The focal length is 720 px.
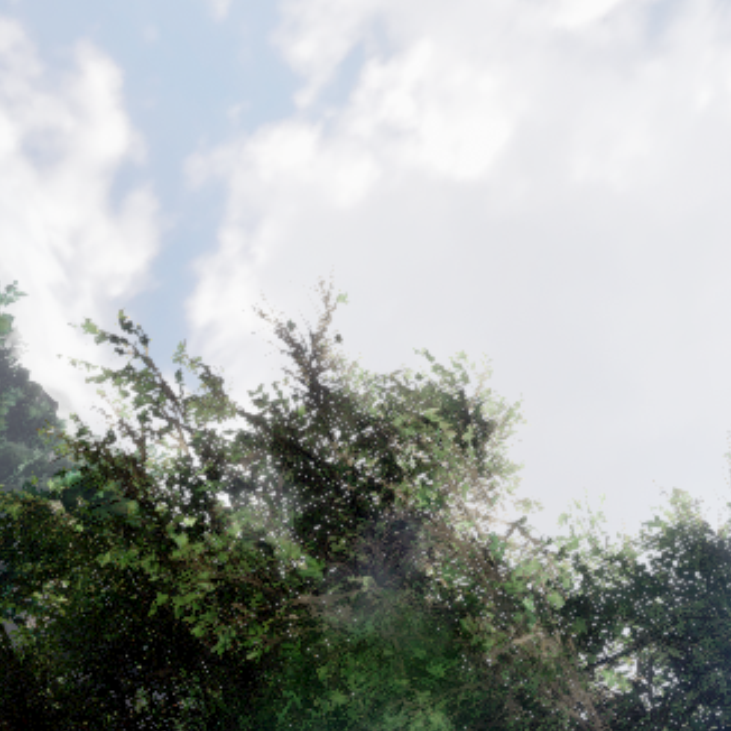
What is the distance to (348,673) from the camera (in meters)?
2.00

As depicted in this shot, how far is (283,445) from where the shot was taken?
14.3 feet

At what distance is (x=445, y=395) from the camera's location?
6.00 metres

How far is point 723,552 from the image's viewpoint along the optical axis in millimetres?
4574
